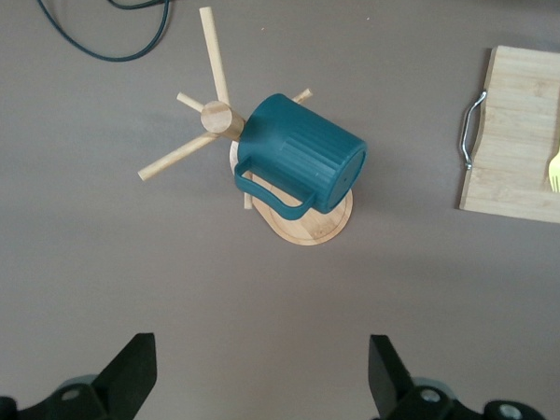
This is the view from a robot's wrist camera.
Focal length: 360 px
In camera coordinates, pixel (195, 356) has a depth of 0.606 metres.
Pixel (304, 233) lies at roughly 0.564 metres from the camera.
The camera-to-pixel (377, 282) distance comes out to 0.576 metres.
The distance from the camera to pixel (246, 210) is 0.574 metres.
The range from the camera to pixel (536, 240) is 0.556 metres.
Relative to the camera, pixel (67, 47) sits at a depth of 0.559 metres.
